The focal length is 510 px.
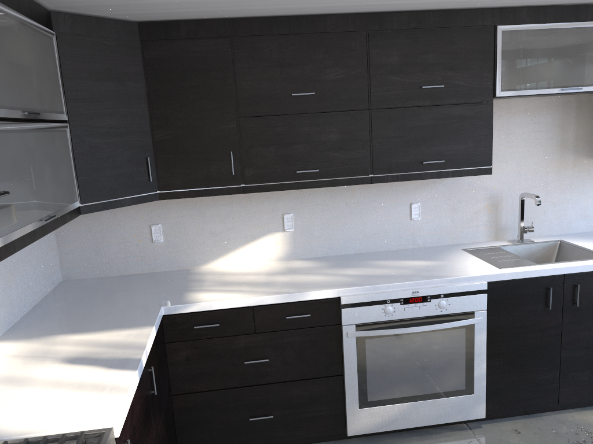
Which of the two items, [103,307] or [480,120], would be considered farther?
[480,120]

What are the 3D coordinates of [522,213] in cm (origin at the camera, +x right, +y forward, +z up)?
(145, 328, 10)

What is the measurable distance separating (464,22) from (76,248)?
256cm

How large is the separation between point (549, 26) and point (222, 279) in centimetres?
230

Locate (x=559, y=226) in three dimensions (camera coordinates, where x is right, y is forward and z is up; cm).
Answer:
(177, 345, 2)

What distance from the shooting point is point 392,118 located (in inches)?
112

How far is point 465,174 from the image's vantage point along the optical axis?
2.95 m

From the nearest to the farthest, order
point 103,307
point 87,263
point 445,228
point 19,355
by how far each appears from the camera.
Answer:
point 19,355, point 103,307, point 87,263, point 445,228

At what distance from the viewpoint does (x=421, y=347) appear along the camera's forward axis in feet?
8.94

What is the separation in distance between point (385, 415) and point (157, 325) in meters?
1.32

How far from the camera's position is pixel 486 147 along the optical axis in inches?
115

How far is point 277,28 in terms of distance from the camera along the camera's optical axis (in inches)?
105

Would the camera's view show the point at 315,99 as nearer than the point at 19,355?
No

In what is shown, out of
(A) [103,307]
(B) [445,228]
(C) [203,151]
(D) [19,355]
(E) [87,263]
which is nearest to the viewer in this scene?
(D) [19,355]

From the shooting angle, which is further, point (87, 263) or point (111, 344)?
point (87, 263)

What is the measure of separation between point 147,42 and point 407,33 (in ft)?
4.48

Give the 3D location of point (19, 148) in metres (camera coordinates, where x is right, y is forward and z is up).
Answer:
(-0.96, 1.77, 0.28)

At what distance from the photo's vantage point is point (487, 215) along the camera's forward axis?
3374mm

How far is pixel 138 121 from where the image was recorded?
8.60ft

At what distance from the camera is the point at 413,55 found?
2782 millimetres

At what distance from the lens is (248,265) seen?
318cm

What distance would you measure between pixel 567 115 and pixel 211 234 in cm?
240

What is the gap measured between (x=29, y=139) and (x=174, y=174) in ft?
3.07
